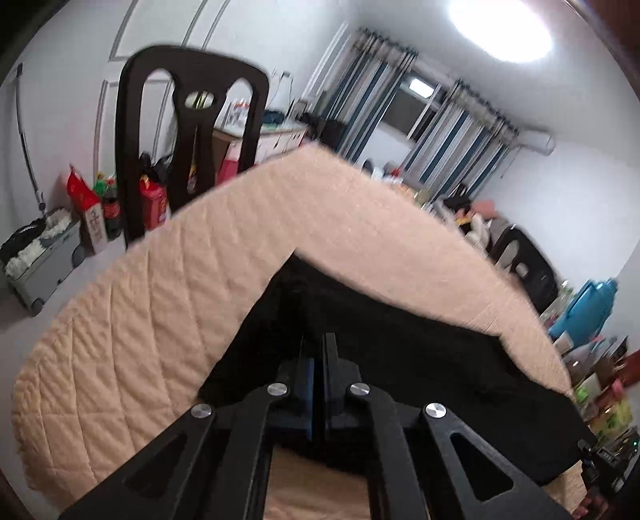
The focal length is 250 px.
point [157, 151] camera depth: 1181 mm
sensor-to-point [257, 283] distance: 193 mm
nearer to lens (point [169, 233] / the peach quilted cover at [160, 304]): the peach quilted cover at [160, 304]
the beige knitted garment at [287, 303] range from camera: can't see any beige knitted garment
